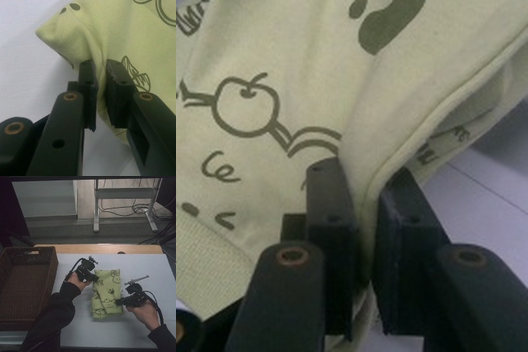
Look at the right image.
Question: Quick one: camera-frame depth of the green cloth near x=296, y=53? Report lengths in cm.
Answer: The green cloth near x=296, y=53 sits about 11.2 centimetres away.

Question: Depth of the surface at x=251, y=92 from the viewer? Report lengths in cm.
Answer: 11.4 centimetres, roughly.

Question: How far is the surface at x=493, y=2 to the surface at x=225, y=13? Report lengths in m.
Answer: Around 0.077 metres, point to point.

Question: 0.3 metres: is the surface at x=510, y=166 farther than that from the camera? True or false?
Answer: False

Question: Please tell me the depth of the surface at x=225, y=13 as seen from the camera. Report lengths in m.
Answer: About 0.119 metres from the camera.

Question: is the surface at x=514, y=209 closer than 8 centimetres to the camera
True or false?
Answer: False

